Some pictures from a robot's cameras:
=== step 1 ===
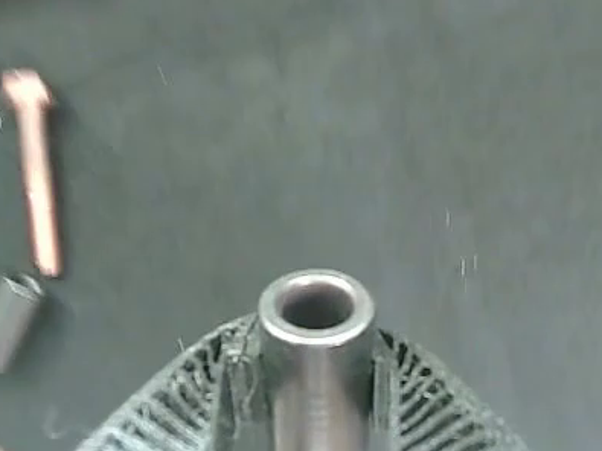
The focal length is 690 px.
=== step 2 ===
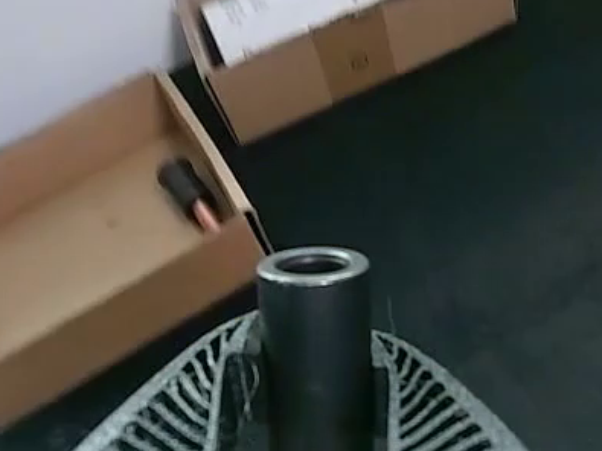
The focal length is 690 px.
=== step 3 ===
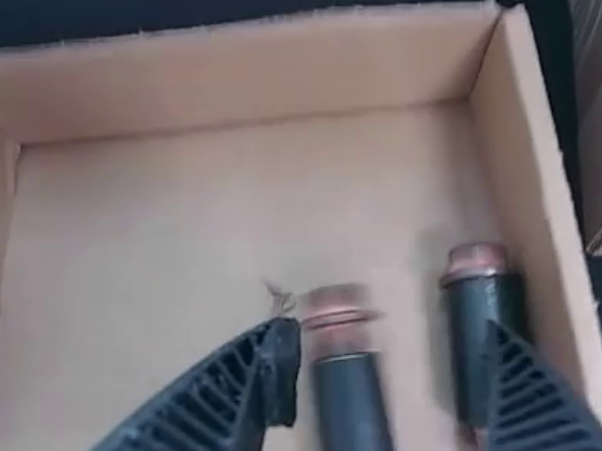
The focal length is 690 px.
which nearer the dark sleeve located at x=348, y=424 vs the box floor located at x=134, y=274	The dark sleeve.
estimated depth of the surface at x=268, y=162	207 mm.
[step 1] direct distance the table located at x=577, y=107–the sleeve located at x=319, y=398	196 mm.
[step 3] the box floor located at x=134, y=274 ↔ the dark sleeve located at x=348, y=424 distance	75 mm.
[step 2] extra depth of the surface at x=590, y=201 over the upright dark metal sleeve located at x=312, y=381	191 mm.
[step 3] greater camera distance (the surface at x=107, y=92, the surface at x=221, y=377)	The surface at x=107, y=92.
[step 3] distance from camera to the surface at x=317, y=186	203 mm.
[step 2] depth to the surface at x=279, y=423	124 mm.
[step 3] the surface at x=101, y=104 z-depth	198 mm.
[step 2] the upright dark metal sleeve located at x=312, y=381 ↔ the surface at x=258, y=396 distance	12 mm.
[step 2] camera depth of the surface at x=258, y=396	125 mm.
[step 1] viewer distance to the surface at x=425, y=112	273 mm.
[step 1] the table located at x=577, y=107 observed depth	266 mm.
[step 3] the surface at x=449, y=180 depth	198 mm.
